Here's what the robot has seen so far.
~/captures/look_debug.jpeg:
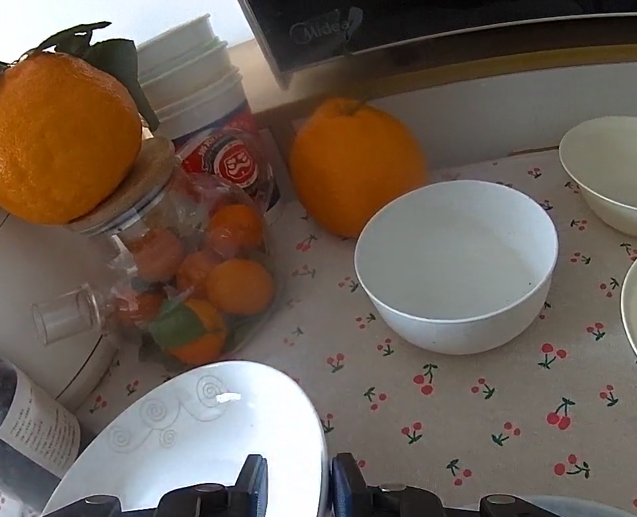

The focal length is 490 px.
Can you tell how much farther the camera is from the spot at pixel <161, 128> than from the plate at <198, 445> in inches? 6.1 in
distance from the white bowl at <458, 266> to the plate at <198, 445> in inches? 7.8 in
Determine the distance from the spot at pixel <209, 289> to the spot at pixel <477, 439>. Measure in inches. 7.2 in
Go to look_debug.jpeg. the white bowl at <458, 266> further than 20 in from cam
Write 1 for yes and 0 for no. 0
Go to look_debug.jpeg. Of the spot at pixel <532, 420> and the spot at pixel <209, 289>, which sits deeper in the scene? the spot at pixel <209, 289>
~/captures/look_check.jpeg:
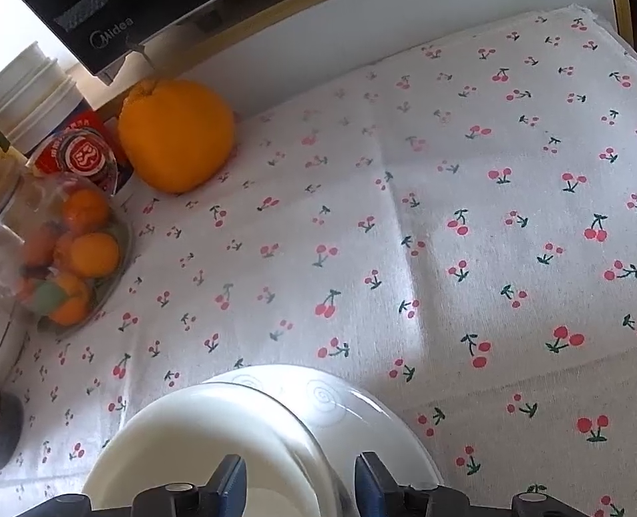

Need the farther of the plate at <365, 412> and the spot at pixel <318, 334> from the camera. the spot at pixel <318, 334>
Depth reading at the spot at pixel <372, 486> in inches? 3.9 in
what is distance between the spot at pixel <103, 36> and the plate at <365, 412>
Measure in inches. 13.7 in
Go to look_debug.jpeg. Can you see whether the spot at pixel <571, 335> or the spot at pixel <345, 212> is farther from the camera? the spot at pixel <345, 212>
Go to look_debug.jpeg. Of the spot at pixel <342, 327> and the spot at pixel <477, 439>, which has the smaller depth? the spot at pixel <477, 439>
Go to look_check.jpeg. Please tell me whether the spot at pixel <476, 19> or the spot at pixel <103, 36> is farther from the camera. the spot at pixel <476, 19>
